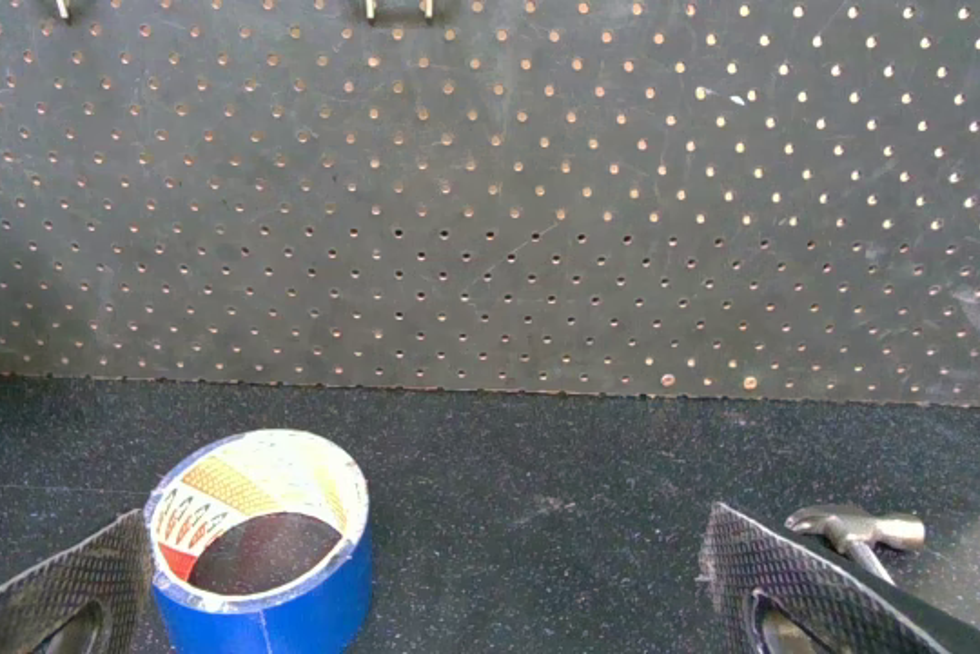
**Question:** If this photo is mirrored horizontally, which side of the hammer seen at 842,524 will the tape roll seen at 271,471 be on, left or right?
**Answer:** right

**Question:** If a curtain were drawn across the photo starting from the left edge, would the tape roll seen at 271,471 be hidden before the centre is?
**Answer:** yes

